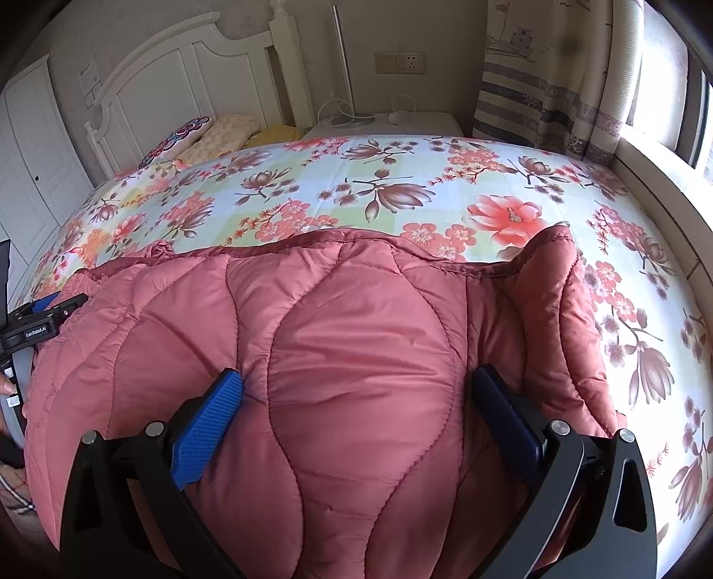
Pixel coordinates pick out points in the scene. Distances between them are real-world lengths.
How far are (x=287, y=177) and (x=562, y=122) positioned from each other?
555 millimetres

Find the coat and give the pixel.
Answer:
[357,321]

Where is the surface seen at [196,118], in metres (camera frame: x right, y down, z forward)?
(-0.654, -0.711, 0.795)

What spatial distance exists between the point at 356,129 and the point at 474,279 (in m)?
0.815

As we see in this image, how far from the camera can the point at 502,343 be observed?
0.116 m

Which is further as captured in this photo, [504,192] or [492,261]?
[504,192]

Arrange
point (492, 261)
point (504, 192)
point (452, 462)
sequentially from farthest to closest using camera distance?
1. point (504, 192)
2. point (492, 261)
3. point (452, 462)

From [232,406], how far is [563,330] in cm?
14.3

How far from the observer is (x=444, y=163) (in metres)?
0.273

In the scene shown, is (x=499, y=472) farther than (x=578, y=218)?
No

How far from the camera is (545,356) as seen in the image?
95mm

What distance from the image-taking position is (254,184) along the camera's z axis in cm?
30.2

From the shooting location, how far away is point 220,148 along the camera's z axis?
773mm

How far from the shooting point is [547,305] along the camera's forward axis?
10.4cm

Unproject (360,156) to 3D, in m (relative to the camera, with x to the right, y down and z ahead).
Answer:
(0.003, -0.168, 0.304)

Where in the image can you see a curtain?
(548, 76)

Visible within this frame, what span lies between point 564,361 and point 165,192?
1.788ft

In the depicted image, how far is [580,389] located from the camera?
7.8 centimetres

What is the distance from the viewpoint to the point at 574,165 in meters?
0.267
